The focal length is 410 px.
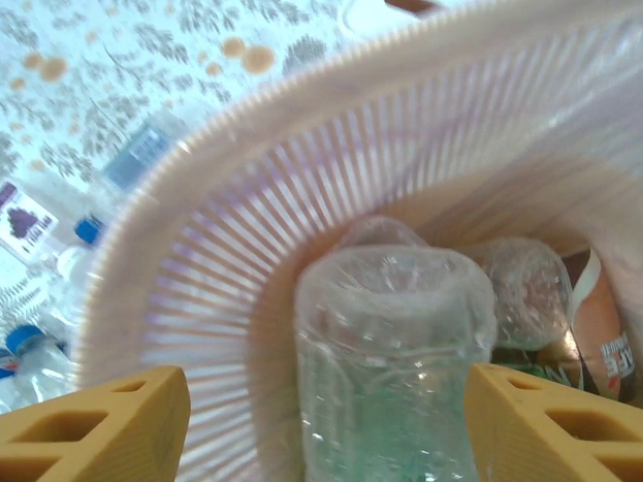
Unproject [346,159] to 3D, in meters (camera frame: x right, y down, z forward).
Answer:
(0.010, -0.032, 0.159)

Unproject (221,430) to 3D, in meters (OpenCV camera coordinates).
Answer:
(-0.040, 0.075, 0.161)

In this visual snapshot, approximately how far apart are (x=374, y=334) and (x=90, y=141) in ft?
1.617

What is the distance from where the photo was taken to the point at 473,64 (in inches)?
5.19

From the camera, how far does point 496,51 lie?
12.8cm

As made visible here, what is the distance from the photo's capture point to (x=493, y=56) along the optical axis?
0.424 ft

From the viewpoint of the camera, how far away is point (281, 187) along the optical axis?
15.5 centimetres

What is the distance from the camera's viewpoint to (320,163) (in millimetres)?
155

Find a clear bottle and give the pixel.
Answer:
(390, 352)

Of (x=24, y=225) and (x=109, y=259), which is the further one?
(x=24, y=225)

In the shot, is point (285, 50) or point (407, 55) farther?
point (285, 50)

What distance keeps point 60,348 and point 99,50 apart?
0.390m

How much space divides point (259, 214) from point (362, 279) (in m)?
0.049

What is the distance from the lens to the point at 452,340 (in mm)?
159

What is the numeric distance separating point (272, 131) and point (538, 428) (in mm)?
104

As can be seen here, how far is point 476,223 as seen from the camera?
0.242m

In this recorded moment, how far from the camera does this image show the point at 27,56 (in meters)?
0.567

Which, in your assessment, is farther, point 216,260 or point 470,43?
point 216,260
